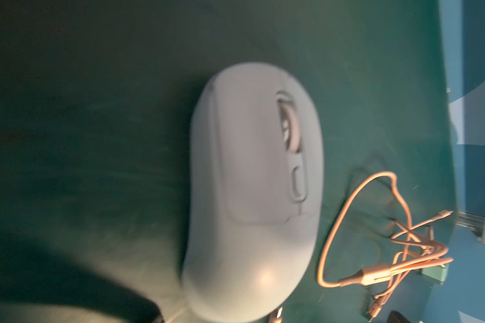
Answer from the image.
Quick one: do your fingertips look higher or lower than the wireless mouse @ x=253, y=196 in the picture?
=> lower
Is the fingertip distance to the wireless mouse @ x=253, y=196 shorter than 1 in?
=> nope
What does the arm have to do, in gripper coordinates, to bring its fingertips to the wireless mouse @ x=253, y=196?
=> 0.3 in left; 2.0 in up; 0.3 in forward
